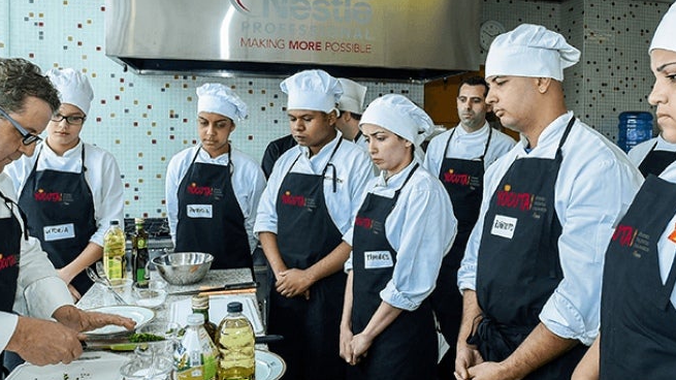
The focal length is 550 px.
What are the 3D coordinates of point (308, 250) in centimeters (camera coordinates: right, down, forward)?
(-14, 27, 250)

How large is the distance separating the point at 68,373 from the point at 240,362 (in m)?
0.50

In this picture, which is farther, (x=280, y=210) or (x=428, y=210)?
(x=280, y=210)

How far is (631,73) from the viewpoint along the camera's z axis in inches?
231

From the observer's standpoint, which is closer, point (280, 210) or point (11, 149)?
point (11, 149)

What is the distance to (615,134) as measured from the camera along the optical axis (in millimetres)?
5879

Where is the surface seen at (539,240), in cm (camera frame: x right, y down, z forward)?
(55, 14, 151)

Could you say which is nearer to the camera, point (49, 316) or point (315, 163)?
point (49, 316)

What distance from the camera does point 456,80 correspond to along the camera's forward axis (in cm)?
579

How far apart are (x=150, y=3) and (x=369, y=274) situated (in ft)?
6.71

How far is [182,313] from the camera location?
1783 mm

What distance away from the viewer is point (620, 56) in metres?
5.80

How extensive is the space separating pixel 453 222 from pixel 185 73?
2.27 meters

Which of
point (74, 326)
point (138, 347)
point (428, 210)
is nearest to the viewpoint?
point (138, 347)

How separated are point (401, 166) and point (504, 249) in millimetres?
675

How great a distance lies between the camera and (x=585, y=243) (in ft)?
4.69

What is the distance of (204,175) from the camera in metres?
2.91

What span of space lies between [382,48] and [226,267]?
1635 mm

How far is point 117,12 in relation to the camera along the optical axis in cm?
303

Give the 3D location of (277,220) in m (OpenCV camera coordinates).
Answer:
(-0.30, 0.15, 2.69)

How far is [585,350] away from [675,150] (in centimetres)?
182

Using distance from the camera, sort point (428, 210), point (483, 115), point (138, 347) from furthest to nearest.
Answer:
point (483, 115) > point (428, 210) > point (138, 347)

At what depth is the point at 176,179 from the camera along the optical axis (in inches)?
118
